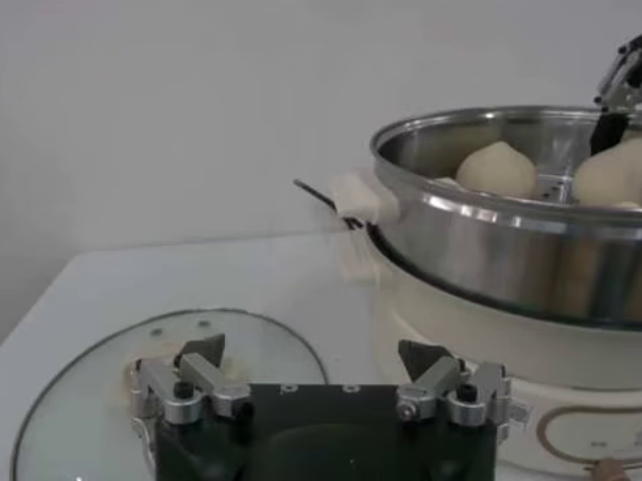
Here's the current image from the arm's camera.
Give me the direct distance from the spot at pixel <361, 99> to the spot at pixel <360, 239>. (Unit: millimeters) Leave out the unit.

306

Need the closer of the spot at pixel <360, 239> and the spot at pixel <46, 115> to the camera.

spot at pixel <360, 239>

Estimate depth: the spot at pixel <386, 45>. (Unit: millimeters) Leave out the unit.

580

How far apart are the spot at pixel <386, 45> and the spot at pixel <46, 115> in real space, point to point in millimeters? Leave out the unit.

475

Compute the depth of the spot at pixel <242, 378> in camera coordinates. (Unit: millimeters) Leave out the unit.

417

